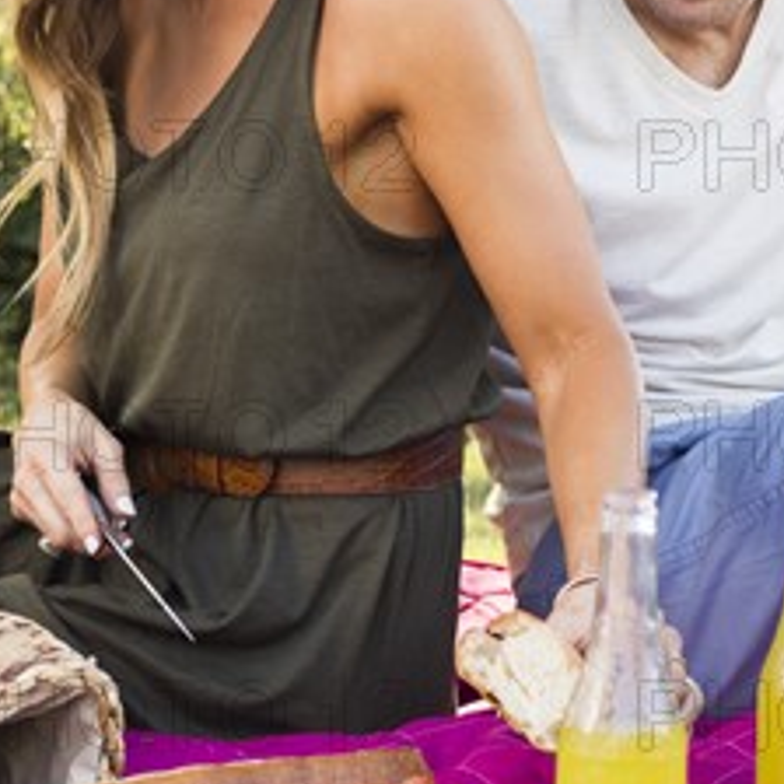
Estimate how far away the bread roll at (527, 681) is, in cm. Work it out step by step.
Opposite edges: (463, 631), (563, 725)
Physical size ≈ 12.2 cm
Size in pixels = √((563 − 463)² + (725 − 631)²) = 137 px
Focal length ≈ 2630 px
Distance = focal length × physical size ÷ size in pixels = 2630 × 12.2 ÷ 137 = 234.2 cm
